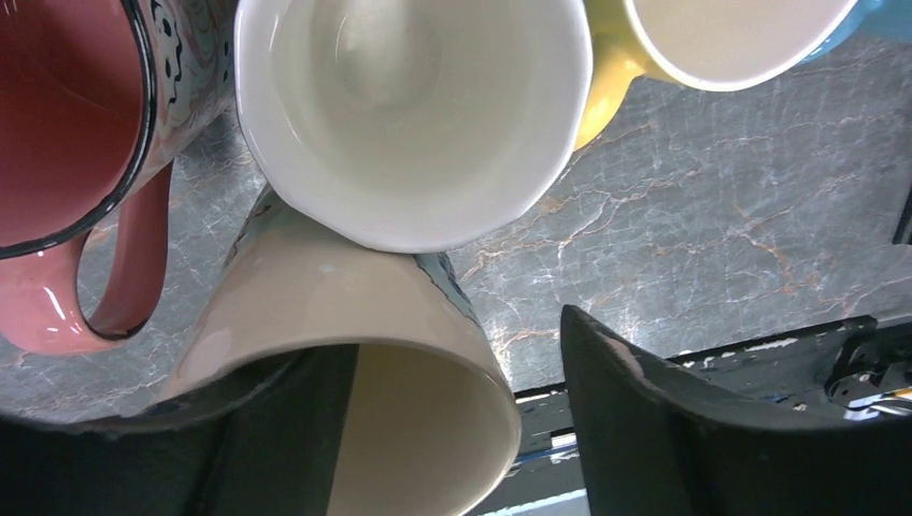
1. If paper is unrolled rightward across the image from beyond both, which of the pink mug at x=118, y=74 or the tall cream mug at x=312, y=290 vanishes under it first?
the pink mug
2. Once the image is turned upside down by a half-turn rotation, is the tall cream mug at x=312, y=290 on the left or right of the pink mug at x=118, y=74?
left
